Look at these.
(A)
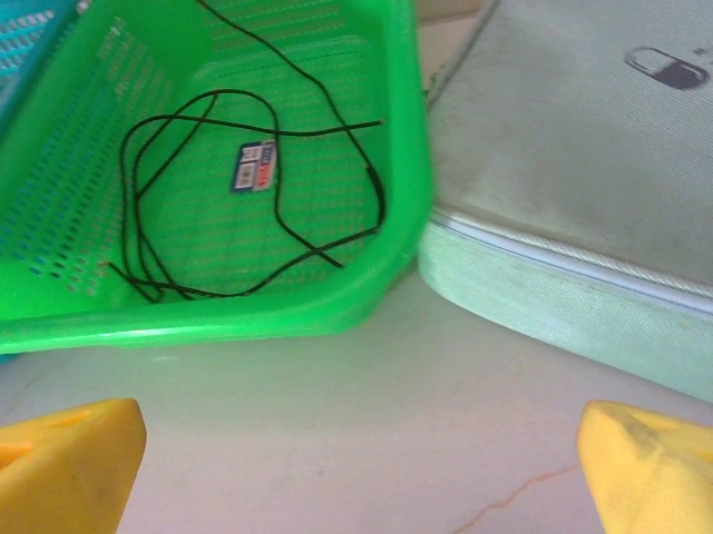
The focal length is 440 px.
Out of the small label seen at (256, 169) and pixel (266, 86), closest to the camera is the small label seen at (256, 169).
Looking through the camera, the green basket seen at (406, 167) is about 7.4 inches away.
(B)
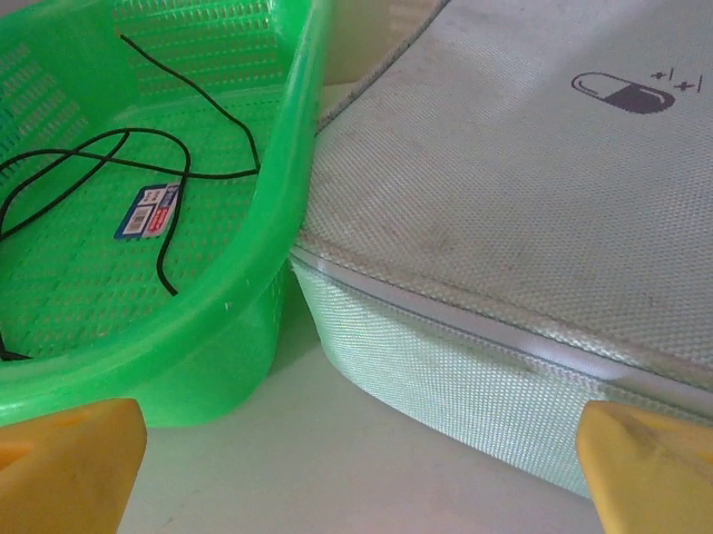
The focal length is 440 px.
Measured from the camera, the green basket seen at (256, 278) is 4.4 inches away.
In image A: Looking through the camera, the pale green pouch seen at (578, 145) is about 7.6 inches away.
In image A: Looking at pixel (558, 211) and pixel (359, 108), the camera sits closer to pixel (558, 211).
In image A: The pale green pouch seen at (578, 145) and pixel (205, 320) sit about 6.9 inches from each other.
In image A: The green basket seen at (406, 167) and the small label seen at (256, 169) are 7.5 inches apart.
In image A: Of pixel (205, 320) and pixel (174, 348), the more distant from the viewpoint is pixel (174, 348).
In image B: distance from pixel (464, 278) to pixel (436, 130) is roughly 2.9 inches
